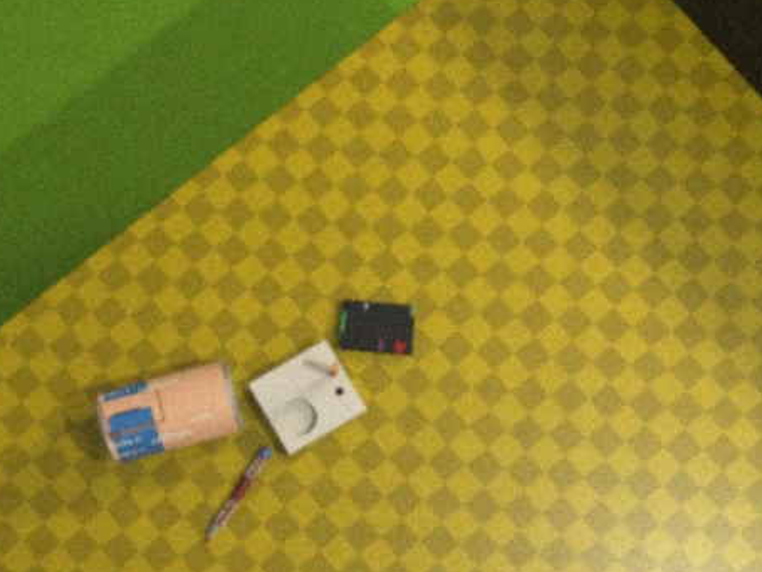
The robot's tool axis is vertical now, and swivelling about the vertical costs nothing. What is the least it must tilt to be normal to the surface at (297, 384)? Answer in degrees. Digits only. 0
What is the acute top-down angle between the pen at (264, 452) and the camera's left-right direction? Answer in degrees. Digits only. 57
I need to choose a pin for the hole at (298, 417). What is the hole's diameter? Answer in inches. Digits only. 1.3
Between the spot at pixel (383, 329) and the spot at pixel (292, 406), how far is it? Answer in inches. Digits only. 4.4
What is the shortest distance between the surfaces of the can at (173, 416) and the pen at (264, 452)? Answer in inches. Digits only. 1.1
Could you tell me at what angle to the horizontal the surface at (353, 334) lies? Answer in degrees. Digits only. 0
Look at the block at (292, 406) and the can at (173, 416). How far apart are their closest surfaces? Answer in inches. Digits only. 0.5
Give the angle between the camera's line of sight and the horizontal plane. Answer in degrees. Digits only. 77
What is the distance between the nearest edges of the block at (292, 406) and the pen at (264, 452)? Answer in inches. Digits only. 0.4
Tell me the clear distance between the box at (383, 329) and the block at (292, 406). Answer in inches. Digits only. 0.3
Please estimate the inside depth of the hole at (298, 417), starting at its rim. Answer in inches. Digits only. 0.3
